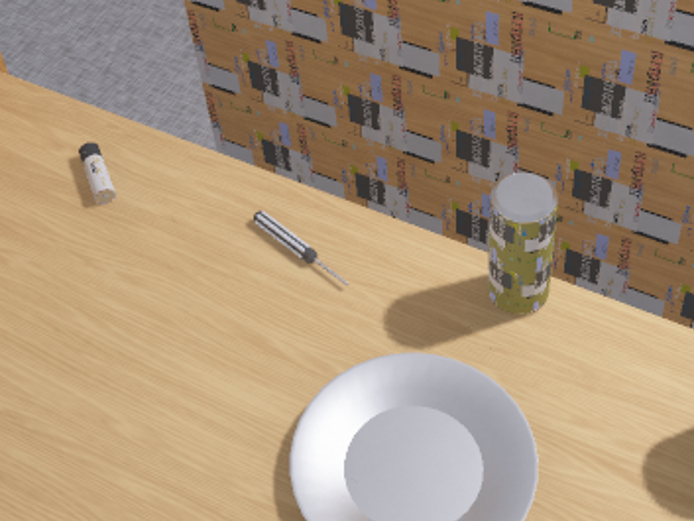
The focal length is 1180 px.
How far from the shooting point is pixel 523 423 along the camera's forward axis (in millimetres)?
961

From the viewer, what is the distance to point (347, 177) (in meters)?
1.74

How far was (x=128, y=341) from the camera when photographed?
1056mm

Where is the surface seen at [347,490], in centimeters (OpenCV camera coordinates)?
(-0.1, 18.0, 95.2)

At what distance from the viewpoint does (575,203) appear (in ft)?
5.02

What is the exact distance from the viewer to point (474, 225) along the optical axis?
5.483ft

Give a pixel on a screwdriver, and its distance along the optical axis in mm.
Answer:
[289,240], 1096 mm

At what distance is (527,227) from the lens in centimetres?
94.6

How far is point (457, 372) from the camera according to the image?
996 millimetres

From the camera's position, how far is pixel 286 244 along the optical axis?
43.26 inches

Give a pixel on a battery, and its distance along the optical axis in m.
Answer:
(97, 173), 1.154 m

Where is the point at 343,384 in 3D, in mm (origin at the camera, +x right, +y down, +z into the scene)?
(-4, 102, 996)

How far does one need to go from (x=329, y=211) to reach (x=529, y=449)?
311 millimetres

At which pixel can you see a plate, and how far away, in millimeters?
(413,464), 962 millimeters
